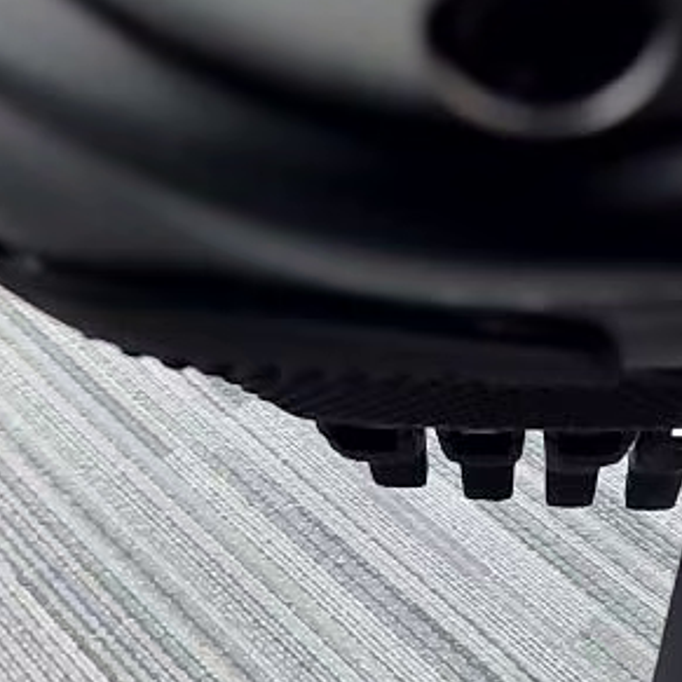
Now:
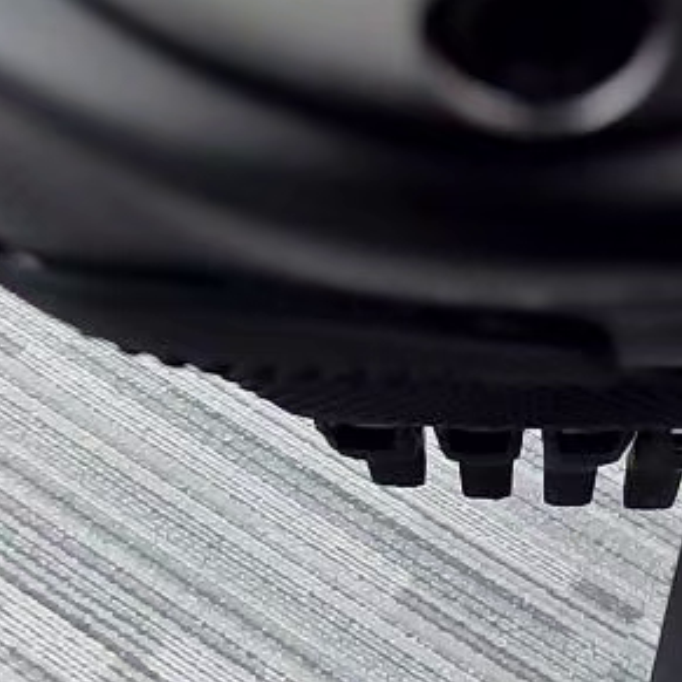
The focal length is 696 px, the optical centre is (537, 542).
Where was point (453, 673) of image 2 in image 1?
out of view
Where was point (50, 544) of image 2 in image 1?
[149, 639]
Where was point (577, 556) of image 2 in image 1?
out of view
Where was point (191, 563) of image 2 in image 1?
[277, 679]
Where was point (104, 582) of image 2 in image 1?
out of view
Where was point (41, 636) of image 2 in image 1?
out of view
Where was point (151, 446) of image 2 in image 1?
[265, 557]
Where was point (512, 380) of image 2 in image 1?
on the gripper
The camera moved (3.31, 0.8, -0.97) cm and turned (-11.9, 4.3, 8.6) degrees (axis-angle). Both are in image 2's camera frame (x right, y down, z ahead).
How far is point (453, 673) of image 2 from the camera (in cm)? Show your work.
Match in image 1: out of view, so can't triangulate
Estimated depth ≈ 44.2 cm
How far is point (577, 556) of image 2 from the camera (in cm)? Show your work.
Match in image 1: out of view, so can't triangulate
Estimated depth ≈ 46.8 cm
